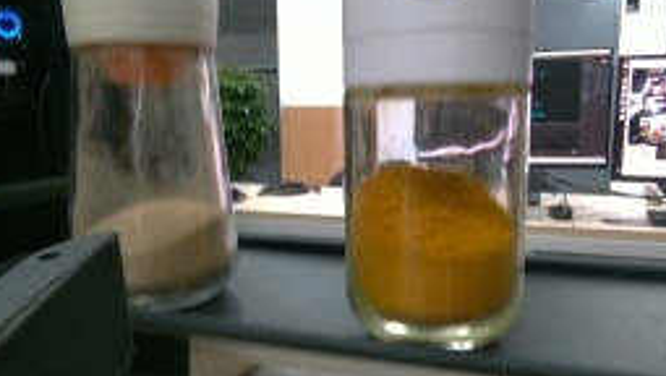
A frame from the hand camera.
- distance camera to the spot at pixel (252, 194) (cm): 207
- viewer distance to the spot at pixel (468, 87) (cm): 16
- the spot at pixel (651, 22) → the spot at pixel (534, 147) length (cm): 185
